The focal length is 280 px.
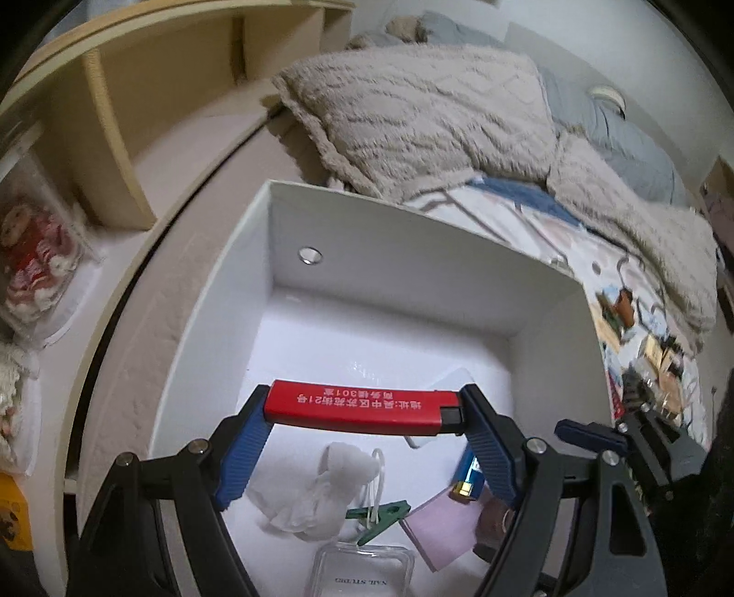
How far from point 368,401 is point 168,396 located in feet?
0.267

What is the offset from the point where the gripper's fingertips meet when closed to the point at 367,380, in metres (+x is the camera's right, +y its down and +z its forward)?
(0.003, 0.019, 0.101)

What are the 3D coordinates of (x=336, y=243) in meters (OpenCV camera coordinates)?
(-0.020, -0.053, 0.203)

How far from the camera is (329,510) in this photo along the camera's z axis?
0.148 metres

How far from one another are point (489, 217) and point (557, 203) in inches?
8.26

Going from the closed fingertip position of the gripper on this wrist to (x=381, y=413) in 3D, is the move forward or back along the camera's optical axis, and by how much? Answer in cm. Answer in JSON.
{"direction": "back", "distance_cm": 3.0}

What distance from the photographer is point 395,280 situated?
0.757 ft

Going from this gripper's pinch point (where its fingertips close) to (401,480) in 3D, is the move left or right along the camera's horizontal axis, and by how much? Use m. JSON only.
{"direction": "right", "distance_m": 0.030}

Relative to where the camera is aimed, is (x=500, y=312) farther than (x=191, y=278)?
No

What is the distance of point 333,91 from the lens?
328 millimetres

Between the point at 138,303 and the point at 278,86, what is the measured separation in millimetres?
469

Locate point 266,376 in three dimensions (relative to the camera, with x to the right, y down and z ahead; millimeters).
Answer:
(-78, 49, 214)

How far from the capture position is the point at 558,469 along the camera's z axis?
57mm

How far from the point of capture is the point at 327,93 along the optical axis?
0.331 m

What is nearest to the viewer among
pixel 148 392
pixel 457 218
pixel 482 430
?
pixel 482 430

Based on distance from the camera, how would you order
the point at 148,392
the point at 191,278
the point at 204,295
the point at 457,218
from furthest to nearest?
the point at 457,218, the point at 191,278, the point at 148,392, the point at 204,295

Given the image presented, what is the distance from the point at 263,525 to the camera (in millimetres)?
156

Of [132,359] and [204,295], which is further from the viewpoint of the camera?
[132,359]

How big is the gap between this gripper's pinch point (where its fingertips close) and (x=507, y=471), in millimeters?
78

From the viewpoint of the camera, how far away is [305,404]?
0.102 metres

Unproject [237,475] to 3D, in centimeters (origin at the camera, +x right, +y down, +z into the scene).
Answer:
(-4.0, 5.0, 7.2)

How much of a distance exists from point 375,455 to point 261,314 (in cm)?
14.7

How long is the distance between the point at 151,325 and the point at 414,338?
271 mm

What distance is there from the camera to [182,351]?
10.0 cm

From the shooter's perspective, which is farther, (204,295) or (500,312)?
(500,312)

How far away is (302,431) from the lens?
200 millimetres

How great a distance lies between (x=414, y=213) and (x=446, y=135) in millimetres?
300
